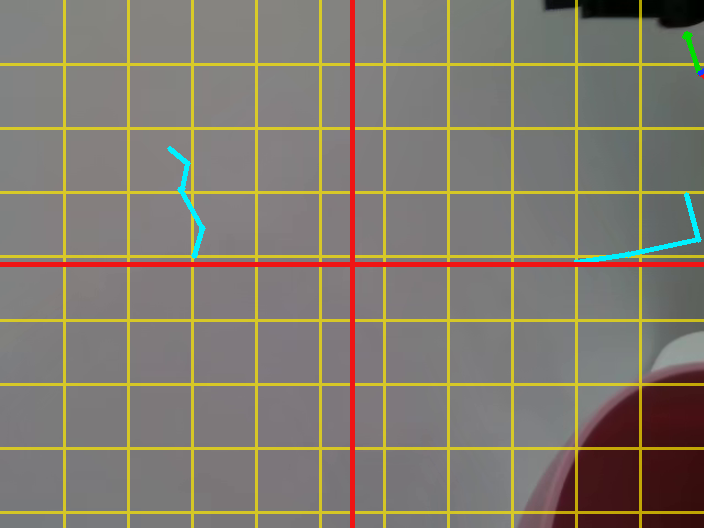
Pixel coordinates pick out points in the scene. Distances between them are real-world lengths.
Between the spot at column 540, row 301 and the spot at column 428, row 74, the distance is 208 millimetres.
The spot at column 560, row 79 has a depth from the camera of 666 millimetres.
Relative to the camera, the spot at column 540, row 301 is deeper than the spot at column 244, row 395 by 184 millimetres.
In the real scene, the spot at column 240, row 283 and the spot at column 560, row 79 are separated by 435 millimetres, point to point.
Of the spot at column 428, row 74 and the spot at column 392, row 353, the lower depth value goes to the spot at column 392, row 353.
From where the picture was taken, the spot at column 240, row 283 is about 388 millimetres away.
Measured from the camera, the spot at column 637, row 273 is 660 millimetres away.
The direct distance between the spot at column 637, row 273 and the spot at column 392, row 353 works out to 337 millimetres.
